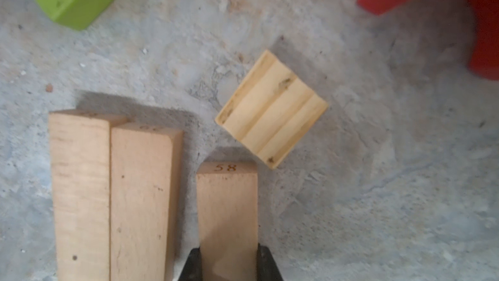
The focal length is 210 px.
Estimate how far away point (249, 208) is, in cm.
8.5
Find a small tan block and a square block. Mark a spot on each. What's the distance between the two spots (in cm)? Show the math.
Small tan block: at (147, 148), depth ~ 8.3 cm
Square block: at (272, 109), depth ~ 7.8 cm
Gap across the image ~ 4.9 cm
Depth gap = 8.3 - 7.8 = 0.5 cm
Total distance = sqrt(gap across the image**2 + depth gap**2) = sqrt(4.9**2 + 0.5**2) = 4.9 cm
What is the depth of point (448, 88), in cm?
8.6
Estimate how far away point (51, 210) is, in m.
0.107
